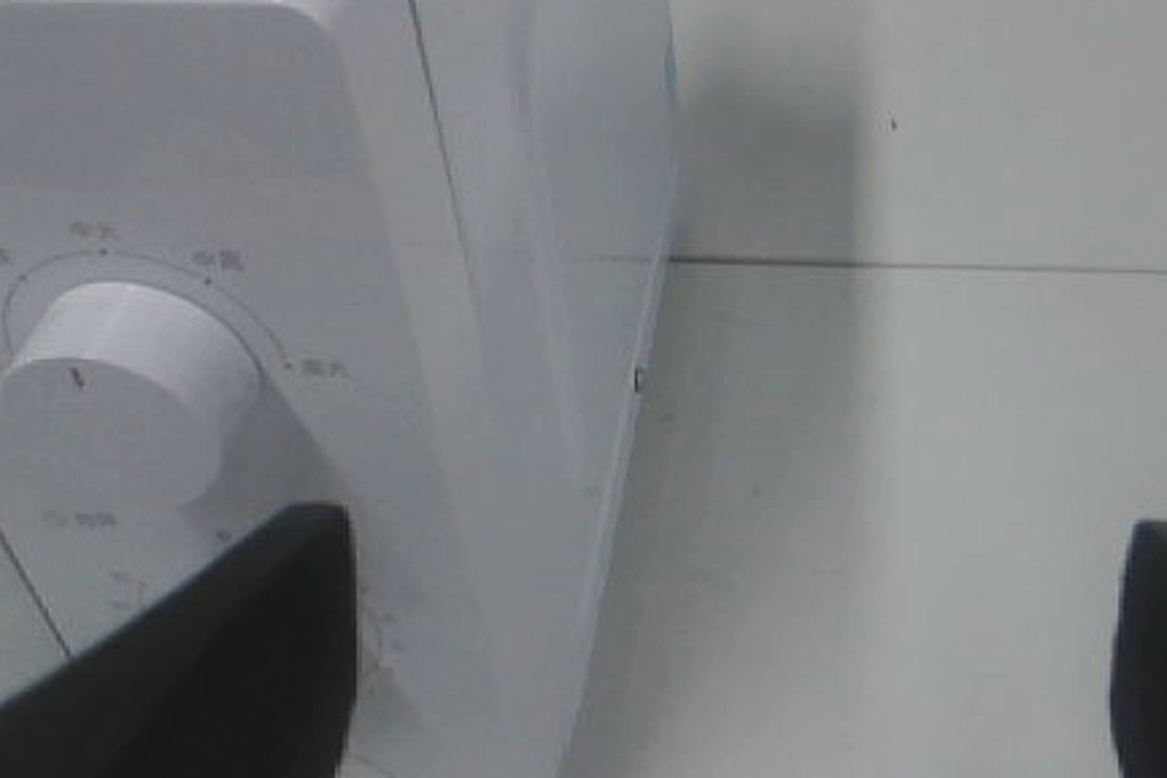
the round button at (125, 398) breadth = 3.4 cm
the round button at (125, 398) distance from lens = 21.1 cm
